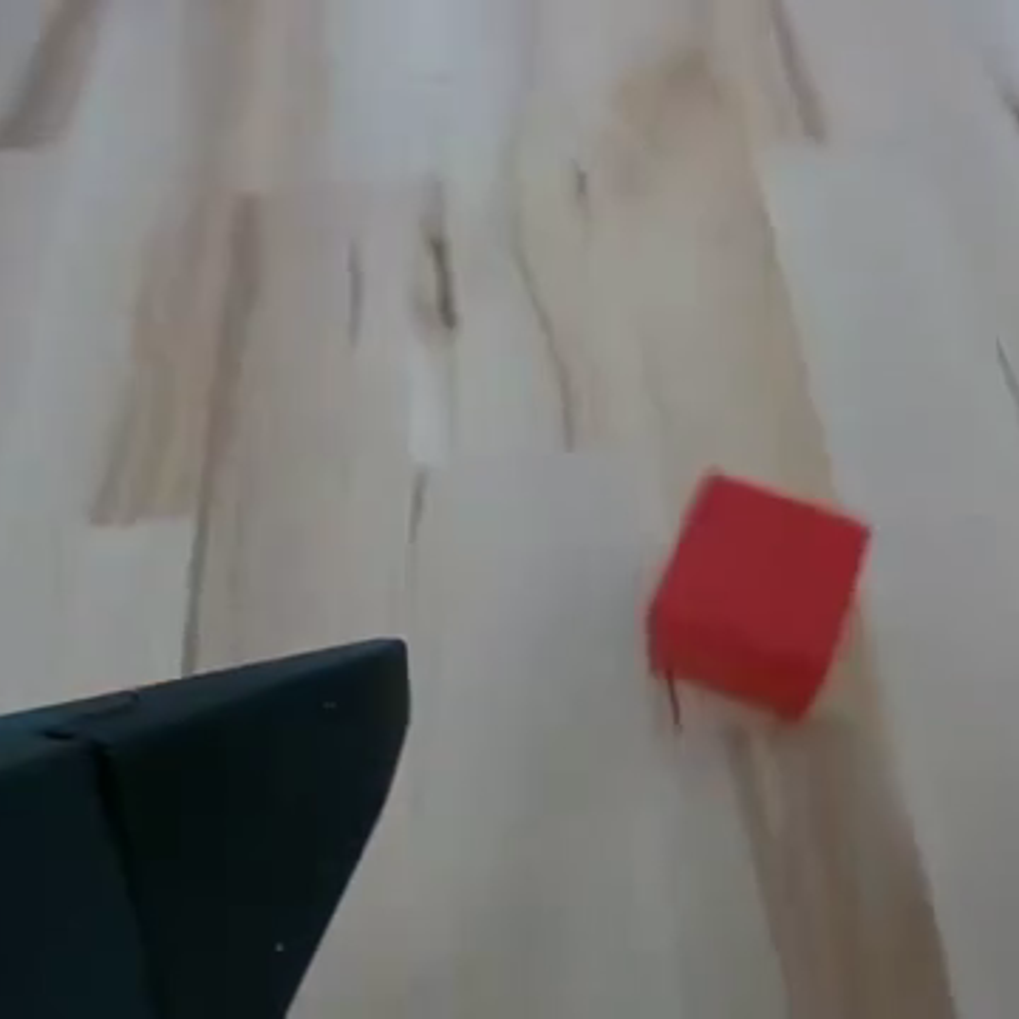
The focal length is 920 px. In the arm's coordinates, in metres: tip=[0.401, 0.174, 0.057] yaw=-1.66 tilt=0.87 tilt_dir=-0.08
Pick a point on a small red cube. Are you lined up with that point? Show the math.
Small red cube: at (760, 593)
Spot straight below the gripper: (708, 795)
Error right in the picture ≈ 0.009 m
Error up in the picture ≈ 0.028 m
Picture right, in the arm's axes = (cos(yaw), sin(yaw)) = (cos(-1.66), sin(-1.66)) = (-0.089, -0.996)
Picture up, in the arm's axes = (-sin(yaw), cos(yaw)) = (0.996, -0.089)
Move = error right × picture right + error up × picture up = 0.009 × (-0.089, -0.996) + 0.028 × (0.996, -0.089) = (0.027, -0.011) m
Target = tip + move = (0.401, 0.174) + (0.027, -0.011) = (0.428, 0.163) m
Distance to move = √(0.027² + (-0.011)²) = 0.029 m
Lined up (within 0.02 m)? 0.029 ≥ 0.02, so no
